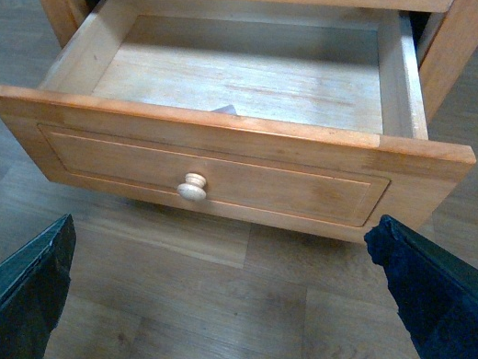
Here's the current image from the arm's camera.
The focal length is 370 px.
Prompt: How far must the jaws travel forward to reach the level of the drawer located at [216, 167]?
Response: Roughly 17.5 centimetres.

